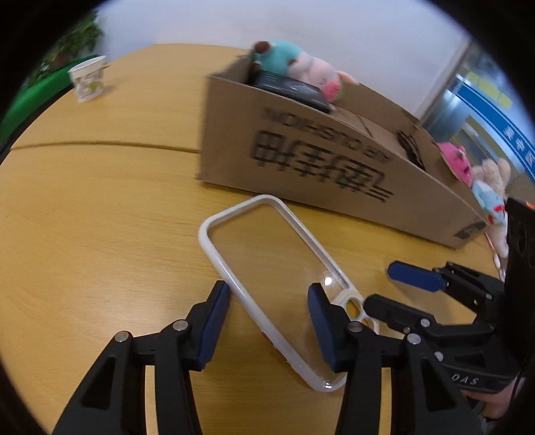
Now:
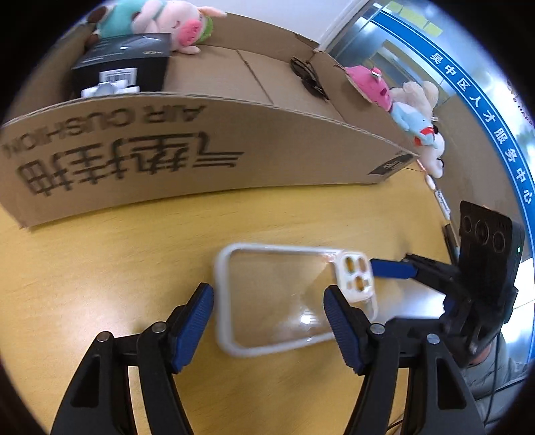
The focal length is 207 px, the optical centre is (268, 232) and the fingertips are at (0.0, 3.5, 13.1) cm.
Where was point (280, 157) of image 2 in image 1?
[408, 204]
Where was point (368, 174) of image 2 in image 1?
[452, 235]
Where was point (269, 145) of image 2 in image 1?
[406, 193]
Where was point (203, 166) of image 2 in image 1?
[370, 195]
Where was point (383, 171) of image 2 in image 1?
[463, 235]
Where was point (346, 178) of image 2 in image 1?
[437, 235]
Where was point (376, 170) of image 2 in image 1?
[458, 234]
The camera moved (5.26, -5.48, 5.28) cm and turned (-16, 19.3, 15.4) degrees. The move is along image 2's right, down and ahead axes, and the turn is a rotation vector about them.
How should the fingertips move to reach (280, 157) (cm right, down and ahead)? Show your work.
Match in image 1: (408, 204)
Lens distortion: too large to triangulate
Estimated depth ≈ 13.0 cm
Right of the camera ≈ 0.8 cm
Down from the camera ≈ -4.9 cm
From the fingertips = (right, down, depth) − fingertips = (0.8, -4.9, 13.0) − (0.0, 3.5, 13.1) = (0.8, -8.4, -0.1) cm
Between the fingers? no
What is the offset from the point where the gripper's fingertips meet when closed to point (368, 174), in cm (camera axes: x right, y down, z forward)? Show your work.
Match in image 1: (452, 235)
Lens distortion: too large to triangulate
Estimated depth ≈ 22.2 cm
Right of the camera ≈ 12.1 cm
Down from the camera ≈ -7.0 cm
From the fingertips = (right, down, depth) − fingertips = (12.1, -7.0, 22.2) − (0.0, 3.5, 13.1) = (12.1, -10.5, 9.1) cm
Between the fingers? no
